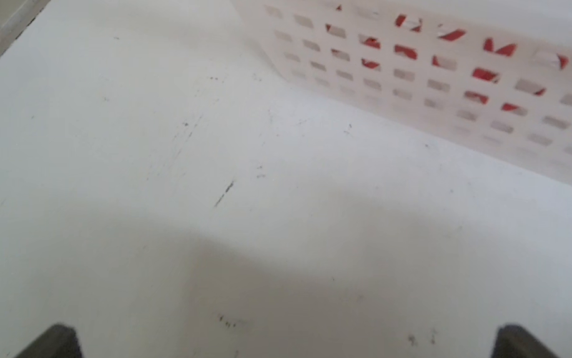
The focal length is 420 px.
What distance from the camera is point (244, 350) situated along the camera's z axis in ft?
0.482

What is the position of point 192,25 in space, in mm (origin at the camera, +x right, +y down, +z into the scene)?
(-49, -75, 208)

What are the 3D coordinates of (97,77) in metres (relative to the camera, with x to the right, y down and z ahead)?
(-0.092, -0.047, 0.200)

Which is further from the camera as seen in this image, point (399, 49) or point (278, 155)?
point (278, 155)

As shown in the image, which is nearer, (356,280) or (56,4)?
(356,280)

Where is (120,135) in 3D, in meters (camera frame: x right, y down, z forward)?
(-0.074, -0.019, 0.186)

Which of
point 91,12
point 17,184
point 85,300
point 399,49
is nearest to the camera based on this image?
point 399,49

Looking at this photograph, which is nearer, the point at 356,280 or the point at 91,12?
the point at 356,280

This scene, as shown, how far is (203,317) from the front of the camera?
15.2 cm

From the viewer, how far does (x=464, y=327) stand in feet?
0.471

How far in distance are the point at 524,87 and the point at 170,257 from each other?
5.13 inches

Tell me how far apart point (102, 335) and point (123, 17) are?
0.482 feet

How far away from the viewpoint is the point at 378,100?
0.162 m

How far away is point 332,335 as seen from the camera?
0.146 metres

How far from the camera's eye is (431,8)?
0.068 meters

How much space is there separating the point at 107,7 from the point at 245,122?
0.361 feet

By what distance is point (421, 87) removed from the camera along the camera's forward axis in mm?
136

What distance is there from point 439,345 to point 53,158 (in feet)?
0.547

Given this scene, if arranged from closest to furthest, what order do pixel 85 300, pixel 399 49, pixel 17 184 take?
1. pixel 399 49
2. pixel 85 300
3. pixel 17 184

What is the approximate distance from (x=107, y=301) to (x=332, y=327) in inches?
3.15

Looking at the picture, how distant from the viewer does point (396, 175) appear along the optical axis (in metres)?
0.166

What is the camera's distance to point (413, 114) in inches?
6.27

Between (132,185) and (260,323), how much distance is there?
0.242 feet
